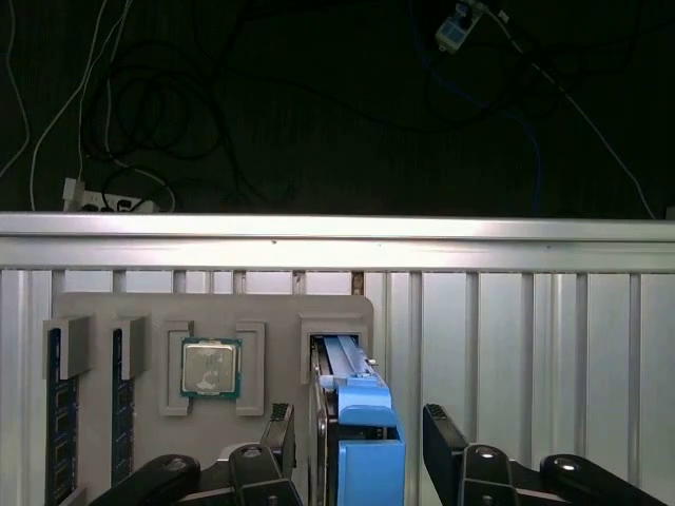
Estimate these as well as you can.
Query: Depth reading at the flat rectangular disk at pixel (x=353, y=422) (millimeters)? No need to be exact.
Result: 123 mm
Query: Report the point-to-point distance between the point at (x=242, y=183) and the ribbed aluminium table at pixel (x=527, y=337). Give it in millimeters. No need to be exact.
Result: 929 mm
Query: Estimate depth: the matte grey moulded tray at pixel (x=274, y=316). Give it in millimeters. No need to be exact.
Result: 273 mm
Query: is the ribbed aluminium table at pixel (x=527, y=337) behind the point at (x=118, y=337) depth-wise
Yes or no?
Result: Yes
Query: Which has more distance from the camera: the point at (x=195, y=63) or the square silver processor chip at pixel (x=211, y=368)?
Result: The point at (x=195, y=63)
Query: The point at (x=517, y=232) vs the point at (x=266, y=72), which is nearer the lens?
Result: The point at (x=517, y=232)
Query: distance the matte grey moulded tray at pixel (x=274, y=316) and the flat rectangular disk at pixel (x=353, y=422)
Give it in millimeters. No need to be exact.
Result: 157 mm
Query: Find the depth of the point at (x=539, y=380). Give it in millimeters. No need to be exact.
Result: 291 mm
